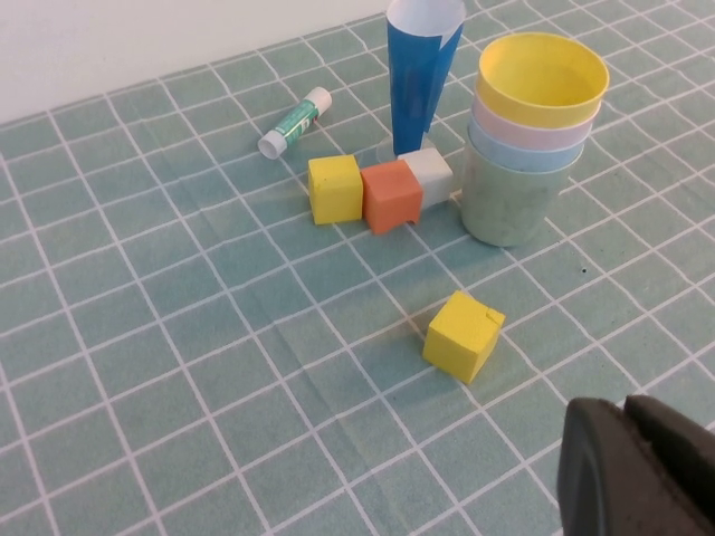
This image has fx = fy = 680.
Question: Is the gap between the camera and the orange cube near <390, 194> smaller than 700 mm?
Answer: yes

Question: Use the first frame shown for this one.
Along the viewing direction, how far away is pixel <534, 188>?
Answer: about 434 mm

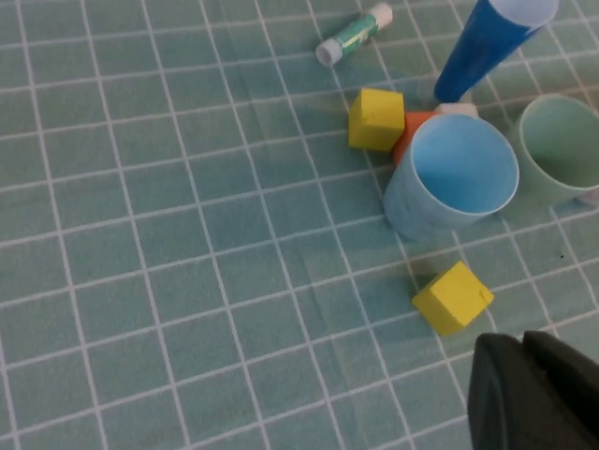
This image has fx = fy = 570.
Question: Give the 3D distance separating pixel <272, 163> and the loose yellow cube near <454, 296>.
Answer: about 169 mm

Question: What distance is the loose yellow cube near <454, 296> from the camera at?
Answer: about 395 mm

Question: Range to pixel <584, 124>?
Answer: about 423 mm

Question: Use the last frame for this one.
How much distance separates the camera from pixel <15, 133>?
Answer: about 410 mm

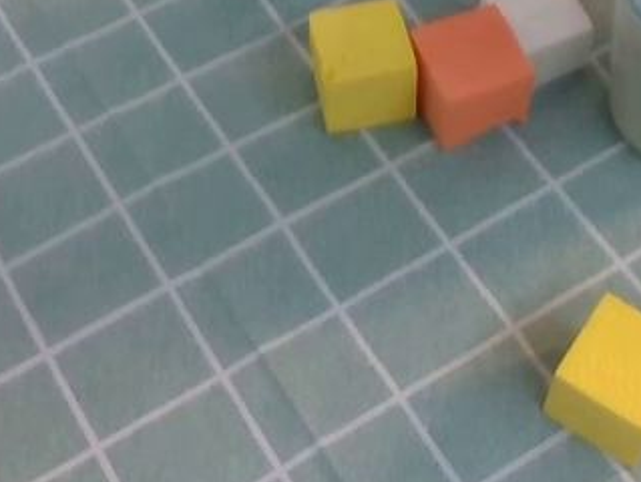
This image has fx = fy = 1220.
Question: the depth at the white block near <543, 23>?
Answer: about 456 mm

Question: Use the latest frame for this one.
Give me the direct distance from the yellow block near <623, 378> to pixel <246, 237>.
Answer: about 147 mm

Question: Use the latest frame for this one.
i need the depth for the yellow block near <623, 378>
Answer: about 383 mm

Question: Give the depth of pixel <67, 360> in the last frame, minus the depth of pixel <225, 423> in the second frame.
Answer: 65 mm

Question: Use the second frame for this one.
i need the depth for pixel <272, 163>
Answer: about 445 mm

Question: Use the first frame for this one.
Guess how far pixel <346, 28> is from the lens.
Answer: about 674 mm

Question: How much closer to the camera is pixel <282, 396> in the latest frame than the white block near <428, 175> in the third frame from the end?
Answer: 77 mm

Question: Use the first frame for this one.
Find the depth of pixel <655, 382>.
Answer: about 431 mm

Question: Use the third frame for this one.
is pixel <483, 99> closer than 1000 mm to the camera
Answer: yes

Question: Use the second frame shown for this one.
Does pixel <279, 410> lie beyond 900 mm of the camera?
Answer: no

